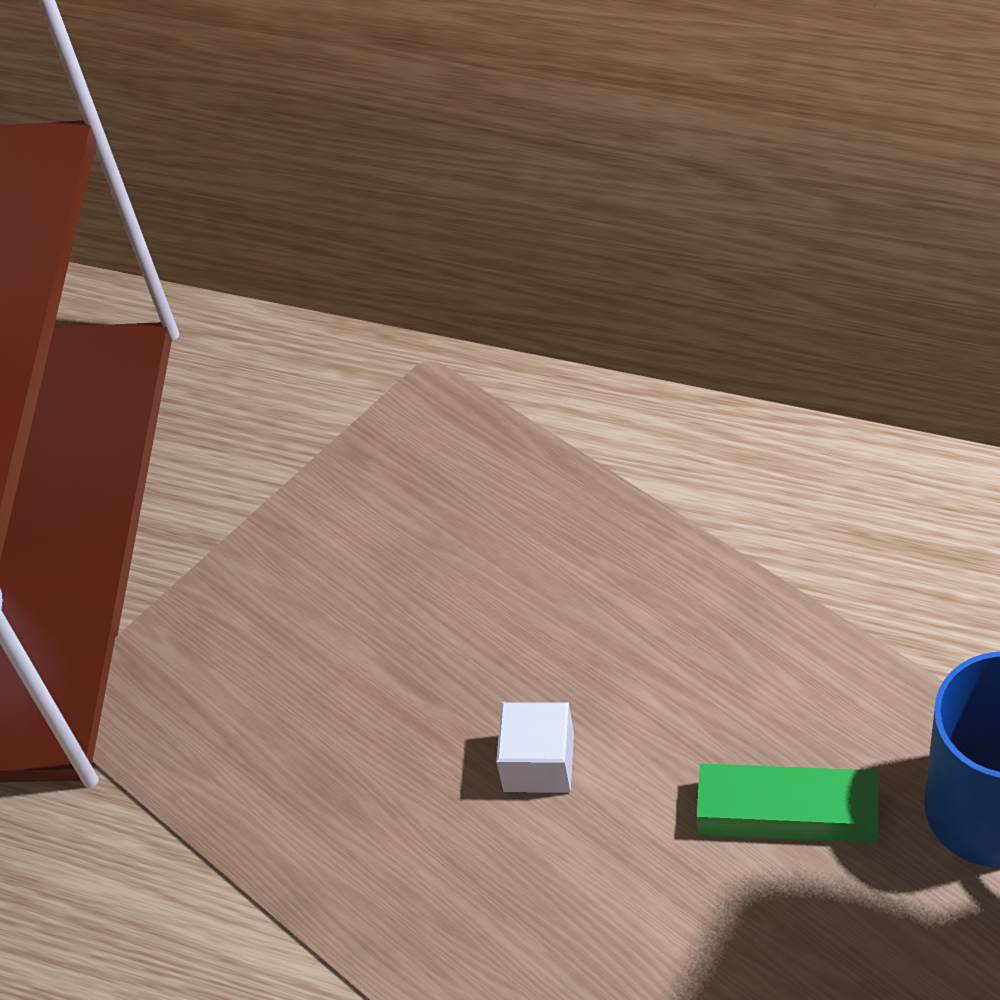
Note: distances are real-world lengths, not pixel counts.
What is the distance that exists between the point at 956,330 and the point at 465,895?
57.5 cm

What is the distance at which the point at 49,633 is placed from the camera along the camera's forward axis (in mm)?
1213

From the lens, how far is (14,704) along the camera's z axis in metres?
1.185

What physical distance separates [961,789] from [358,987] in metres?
0.333

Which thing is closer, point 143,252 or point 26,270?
point 26,270

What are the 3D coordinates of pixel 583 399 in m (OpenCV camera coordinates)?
(0.054, -0.065, 1.290)

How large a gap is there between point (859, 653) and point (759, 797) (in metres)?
0.121

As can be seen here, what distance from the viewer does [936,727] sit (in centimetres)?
100.9

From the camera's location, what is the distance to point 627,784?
1.119 metres

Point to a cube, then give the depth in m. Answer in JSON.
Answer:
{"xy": [535, 747], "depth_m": 1.096}

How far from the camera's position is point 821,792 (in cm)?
107.8

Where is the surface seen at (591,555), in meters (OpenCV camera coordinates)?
(0.055, 0.034, 1.213)

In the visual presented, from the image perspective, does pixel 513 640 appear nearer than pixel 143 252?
Yes

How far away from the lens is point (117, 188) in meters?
1.247

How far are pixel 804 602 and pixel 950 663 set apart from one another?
9.1 centimetres

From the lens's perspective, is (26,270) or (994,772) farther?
(26,270)

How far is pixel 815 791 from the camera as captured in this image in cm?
107.9

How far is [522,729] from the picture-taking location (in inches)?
43.46
